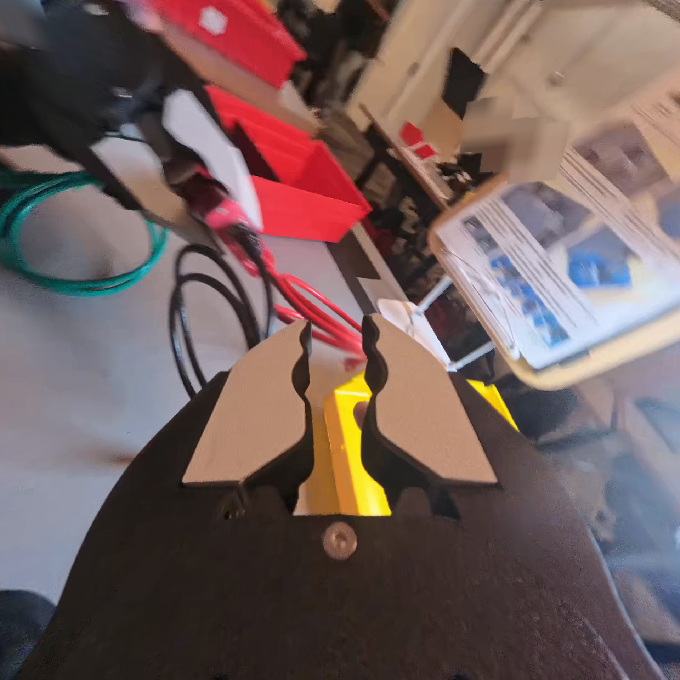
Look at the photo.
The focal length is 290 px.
The yellow bin seen at <349, 460> closer than 0.6m to the lens?
Answer: yes
Distance of the switch seen at <220, 217> from camera < 0.08m?
Answer: no
Give the depth of the point at <444, 168> relative to the camera. (in m)
Answer: 2.29m
Distance from camera to the point at <425, 223> minus distance to the point at <7, 113>: what is it? (in m)
Answer: 1.64m
Which lies at the greater depth: the point at <26, 126> or the point at <419, 245>?
Answer: the point at <419, 245>
need distance the point at <26, 126> to the point at <425, 223>
(in m)
Answer: 1.91m
